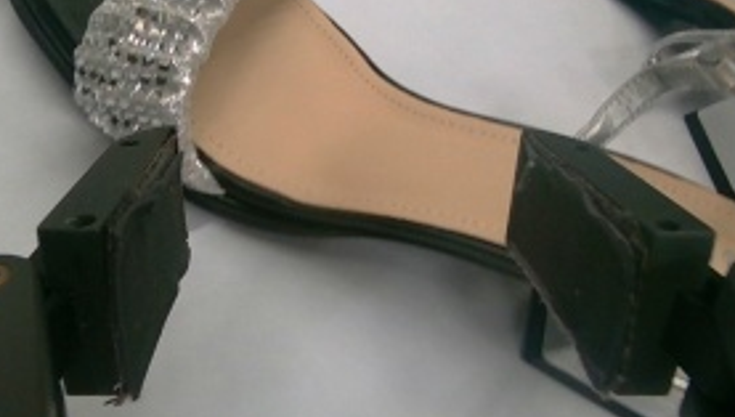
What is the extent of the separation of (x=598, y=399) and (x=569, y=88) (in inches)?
5.30

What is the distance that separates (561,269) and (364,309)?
0.243 feet

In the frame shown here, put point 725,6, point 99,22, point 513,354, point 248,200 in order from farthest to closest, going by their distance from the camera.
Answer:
point 725,6, point 513,354, point 248,200, point 99,22

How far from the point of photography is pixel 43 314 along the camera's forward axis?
6.3 cm

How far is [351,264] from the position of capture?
167 millimetres

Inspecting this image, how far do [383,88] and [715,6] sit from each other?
7.77 inches

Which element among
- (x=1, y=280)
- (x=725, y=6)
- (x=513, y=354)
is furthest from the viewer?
(x=725, y=6)

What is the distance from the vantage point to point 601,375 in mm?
89

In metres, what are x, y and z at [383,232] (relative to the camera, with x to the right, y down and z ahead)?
(0.004, 0.006, 0.151)

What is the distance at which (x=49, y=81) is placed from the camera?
0.498 ft

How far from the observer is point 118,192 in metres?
0.077

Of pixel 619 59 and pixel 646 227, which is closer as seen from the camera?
pixel 646 227

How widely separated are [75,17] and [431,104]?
0.350 feet

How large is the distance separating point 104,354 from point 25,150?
92 millimetres

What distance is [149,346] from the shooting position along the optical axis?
0.279 ft

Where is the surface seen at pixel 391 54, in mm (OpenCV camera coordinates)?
(9, -59, 219)

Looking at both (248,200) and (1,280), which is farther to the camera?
(248,200)

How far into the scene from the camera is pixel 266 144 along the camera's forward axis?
0.149 metres

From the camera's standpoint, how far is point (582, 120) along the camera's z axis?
0.250 m

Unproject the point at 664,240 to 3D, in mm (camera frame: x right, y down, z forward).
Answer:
(38, 4, 77)

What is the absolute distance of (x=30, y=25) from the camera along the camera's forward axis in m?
0.147

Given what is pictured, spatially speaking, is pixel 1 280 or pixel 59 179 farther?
pixel 59 179

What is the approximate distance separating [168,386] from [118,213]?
0.071 m
